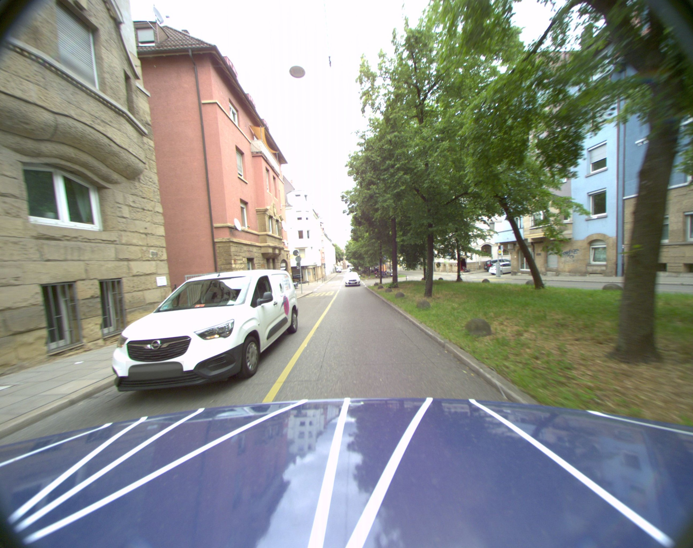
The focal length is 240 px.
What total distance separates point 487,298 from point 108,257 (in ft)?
41.0

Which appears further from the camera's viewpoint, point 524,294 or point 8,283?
point 524,294

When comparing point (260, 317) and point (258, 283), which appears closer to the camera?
point (260, 317)

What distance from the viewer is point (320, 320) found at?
30.2 feet

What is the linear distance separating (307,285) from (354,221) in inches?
704

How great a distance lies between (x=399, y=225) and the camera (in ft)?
61.6

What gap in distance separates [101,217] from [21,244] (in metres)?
2.00

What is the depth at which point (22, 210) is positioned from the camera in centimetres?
496

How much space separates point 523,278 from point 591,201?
7688 mm

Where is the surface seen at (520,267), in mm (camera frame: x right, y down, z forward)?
(18842, -1054, 26618)

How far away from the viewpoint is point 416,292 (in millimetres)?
14775

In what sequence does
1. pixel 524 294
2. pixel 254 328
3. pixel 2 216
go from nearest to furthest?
pixel 254 328 < pixel 2 216 < pixel 524 294

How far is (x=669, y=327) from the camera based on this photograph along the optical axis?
180 inches

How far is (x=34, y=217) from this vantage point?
539 cm

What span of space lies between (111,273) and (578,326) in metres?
11.4

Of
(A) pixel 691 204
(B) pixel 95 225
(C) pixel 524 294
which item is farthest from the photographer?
(A) pixel 691 204

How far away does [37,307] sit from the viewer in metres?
5.03

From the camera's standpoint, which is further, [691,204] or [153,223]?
[691,204]

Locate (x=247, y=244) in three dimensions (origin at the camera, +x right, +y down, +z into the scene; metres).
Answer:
(-6.33, -2.00, 15.34)

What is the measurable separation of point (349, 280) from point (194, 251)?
1789 centimetres

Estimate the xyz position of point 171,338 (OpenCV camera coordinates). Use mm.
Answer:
(-2392, 829, 3303)

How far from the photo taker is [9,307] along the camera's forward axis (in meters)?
4.59

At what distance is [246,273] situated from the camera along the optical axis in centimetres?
1518
